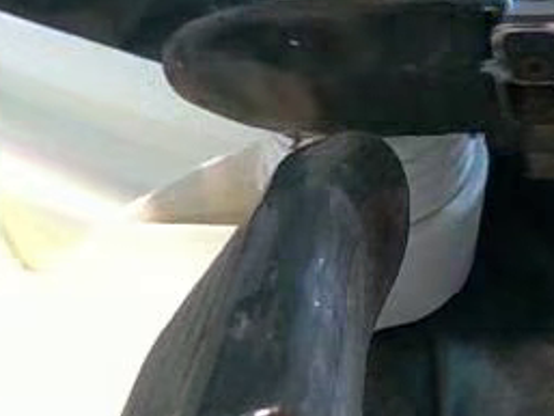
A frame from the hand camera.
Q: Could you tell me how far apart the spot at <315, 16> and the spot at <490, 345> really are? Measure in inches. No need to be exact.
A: Around 3 in.
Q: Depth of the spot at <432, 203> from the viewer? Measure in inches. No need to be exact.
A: Its depth is about 6 in.
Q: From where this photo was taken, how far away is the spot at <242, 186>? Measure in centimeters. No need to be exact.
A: The spot at <242, 186> sits about 17 cm away.
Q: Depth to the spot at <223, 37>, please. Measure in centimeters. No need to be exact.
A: About 15 cm.
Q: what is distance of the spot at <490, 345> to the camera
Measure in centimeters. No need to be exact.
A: Around 18 cm.
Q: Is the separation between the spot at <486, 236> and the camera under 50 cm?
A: yes
